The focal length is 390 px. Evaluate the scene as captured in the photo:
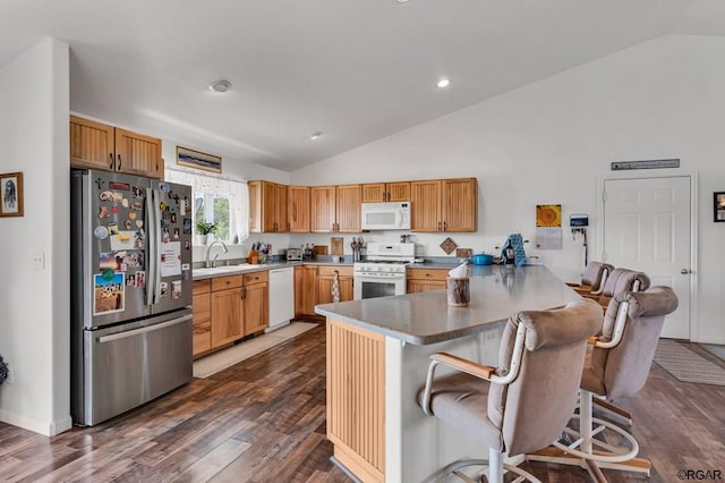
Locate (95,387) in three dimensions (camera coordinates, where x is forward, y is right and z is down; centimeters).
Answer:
(255, -177, 96)

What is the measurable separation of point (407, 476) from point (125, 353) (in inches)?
86.0

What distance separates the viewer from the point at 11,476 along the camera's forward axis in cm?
203

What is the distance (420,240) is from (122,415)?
4130 mm

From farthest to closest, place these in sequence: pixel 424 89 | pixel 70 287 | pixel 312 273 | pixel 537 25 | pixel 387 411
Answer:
pixel 312 273
pixel 424 89
pixel 537 25
pixel 70 287
pixel 387 411

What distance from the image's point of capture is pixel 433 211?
5.39 metres

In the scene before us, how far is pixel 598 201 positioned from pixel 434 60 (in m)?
2.84

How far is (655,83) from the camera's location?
4.68 metres

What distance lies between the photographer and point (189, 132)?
420 centimetres

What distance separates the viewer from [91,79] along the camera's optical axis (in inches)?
116

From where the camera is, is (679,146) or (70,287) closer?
(70,287)

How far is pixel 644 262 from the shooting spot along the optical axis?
4.79 meters

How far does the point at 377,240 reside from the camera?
19.6 feet

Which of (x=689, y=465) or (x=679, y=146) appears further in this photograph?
(x=679, y=146)

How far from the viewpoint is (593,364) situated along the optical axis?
6.34ft

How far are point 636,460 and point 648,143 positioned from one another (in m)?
4.09

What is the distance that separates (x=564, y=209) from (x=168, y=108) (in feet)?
15.6

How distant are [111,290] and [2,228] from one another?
878 mm

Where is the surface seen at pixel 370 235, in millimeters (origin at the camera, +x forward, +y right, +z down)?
(6023, 133, -97)

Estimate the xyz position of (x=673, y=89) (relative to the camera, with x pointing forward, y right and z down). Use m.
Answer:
(4.62, 3.73, -1.83)

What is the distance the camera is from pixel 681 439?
243 centimetres

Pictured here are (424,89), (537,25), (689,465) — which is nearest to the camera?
(689,465)

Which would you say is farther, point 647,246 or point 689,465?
point 647,246
